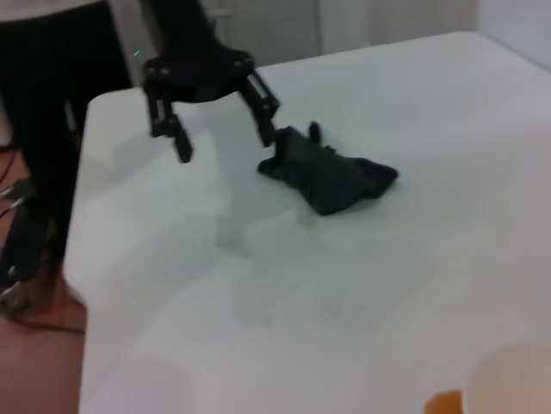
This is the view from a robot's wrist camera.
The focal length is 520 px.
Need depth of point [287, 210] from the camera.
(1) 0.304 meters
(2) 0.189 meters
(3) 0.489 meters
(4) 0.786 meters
3
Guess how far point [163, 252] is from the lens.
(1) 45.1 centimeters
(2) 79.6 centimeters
1
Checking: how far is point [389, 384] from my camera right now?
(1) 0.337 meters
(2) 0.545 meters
1
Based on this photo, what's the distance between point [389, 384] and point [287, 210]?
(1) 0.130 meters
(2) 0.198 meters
2
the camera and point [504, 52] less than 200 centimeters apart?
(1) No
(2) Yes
2
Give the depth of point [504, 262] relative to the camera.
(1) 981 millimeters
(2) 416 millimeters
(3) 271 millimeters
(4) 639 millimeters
2
